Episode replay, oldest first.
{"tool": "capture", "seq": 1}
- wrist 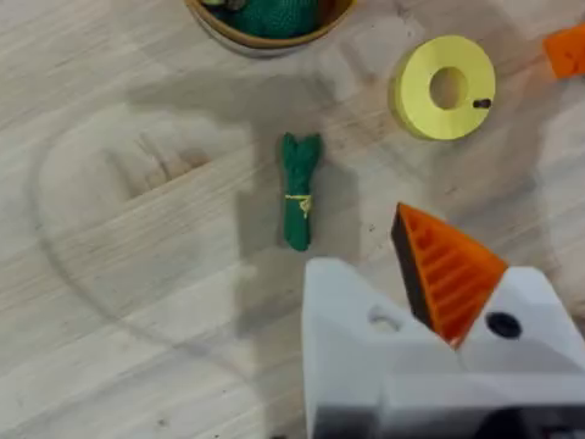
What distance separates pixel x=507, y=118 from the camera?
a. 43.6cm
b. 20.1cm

a. 43.6cm

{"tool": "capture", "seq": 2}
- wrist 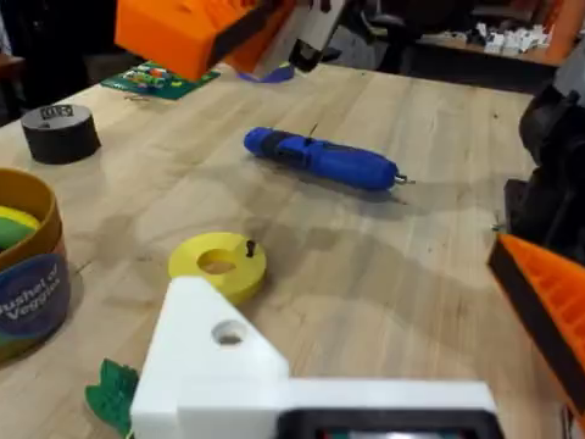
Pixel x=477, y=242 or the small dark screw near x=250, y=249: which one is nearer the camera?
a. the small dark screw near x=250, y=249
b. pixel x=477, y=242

a. the small dark screw near x=250, y=249

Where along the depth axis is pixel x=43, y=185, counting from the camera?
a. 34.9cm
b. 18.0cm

a. 34.9cm

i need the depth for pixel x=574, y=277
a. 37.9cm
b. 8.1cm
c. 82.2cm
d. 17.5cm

d. 17.5cm

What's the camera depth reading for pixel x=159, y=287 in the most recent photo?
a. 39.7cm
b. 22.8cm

a. 39.7cm

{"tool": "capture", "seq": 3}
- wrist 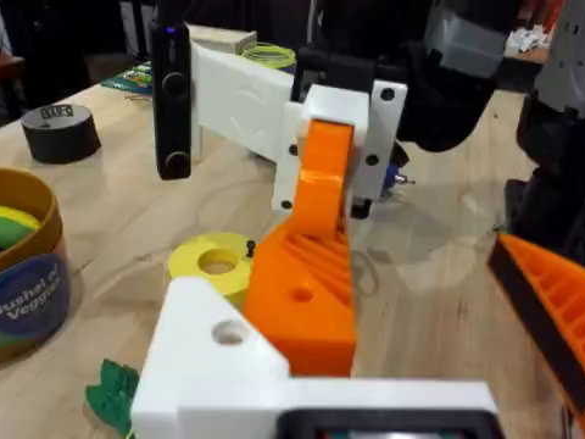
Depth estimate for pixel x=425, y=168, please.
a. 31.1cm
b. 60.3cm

b. 60.3cm

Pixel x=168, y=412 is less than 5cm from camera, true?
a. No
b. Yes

a. No

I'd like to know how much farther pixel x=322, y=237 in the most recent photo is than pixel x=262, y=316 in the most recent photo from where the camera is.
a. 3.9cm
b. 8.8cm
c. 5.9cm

a. 3.9cm

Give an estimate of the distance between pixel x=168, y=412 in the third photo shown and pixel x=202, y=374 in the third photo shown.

1.3cm.

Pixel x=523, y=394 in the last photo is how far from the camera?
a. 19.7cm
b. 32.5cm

b. 32.5cm

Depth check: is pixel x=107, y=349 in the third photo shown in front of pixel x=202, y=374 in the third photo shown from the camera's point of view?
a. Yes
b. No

b. No

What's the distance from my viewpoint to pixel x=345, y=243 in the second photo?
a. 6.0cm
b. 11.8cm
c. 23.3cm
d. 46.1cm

d. 46.1cm

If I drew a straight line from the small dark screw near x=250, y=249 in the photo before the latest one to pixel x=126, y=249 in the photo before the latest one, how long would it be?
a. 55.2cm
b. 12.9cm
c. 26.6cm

b. 12.9cm

